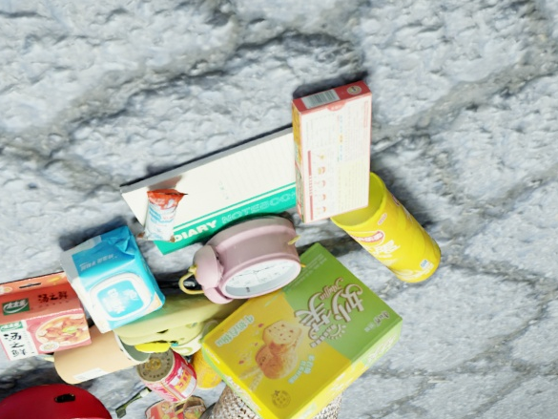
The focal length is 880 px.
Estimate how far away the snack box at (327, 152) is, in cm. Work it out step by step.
Opposite edges: (332, 87), (332, 217)
Actual span ~ 13.6 cm
Span in the image = 217 - 87 = 130 px
Distance = focal length * actual span / span in the image = 880 * 13.6 / 130 = 92.1 cm
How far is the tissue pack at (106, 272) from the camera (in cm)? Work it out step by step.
Opposite edges: (91, 238), (132, 321)
Actual span ~ 11.0 cm
Span in the image = sqrt((132 - 91)**2 + (321 - 238)**2) = 93 px
Distance = focal length * actual span / span in the image = 880 * 11.0 / 93 = 104.1 cm
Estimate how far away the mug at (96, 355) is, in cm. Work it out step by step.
Opposite edges: (61, 379), (149, 353)
Actual span ~ 12.5 cm
Span in the image = sqrt((149 - 61)**2 + (379 - 353)**2) = 92 px
Distance = focal length * actual span / span in the image = 880 * 12.5 / 92 = 119.6 cm
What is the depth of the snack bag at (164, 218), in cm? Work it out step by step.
Opposite edges: (164, 188), (164, 241)
Actual span ~ 5.8 cm
Span in the image = 241 - 188 = 53 px
Distance = focal length * actual span / span in the image = 880 * 5.8 / 53 = 96.3 cm
